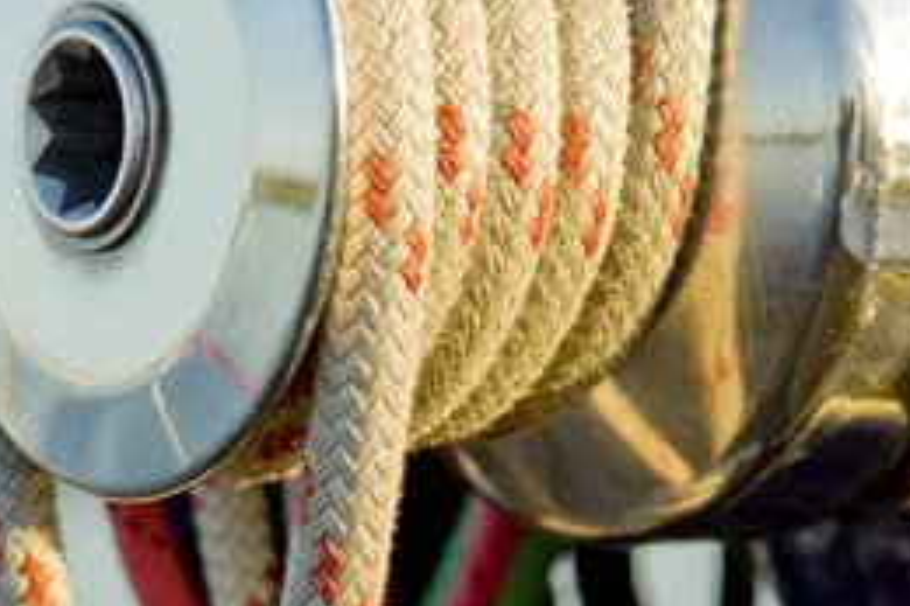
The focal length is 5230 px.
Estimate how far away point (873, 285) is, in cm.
75.1
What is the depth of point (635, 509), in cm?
78.5
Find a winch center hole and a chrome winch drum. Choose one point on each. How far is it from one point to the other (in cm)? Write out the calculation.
Winch center hole: pixel (89, 131), depth ≈ 73.7 cm
Chrome winch drum: pixel (232, 141), depth ≈ 70.7 cm
Gap across the image ≈ 2.1 cm
Depth gap = 73.7 − 70.7 = 3.0 cm
Distance = √(gap across the image² + depth gap²) = √(2.1² + 3.0²) = 3.7 cm
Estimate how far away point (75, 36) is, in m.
0.73
